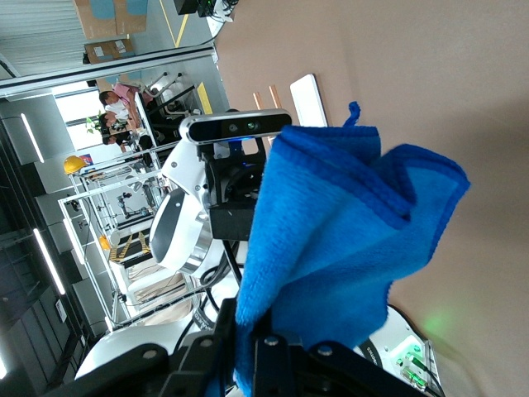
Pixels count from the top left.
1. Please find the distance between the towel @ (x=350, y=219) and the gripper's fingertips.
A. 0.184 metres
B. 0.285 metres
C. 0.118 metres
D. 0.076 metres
D. 0.076 metres
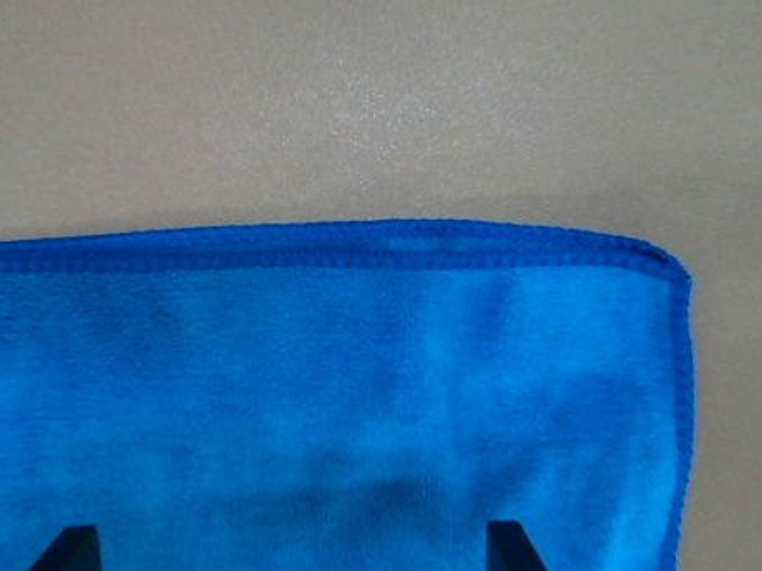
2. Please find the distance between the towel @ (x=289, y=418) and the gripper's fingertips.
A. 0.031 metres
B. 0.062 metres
A. 0.031 metres
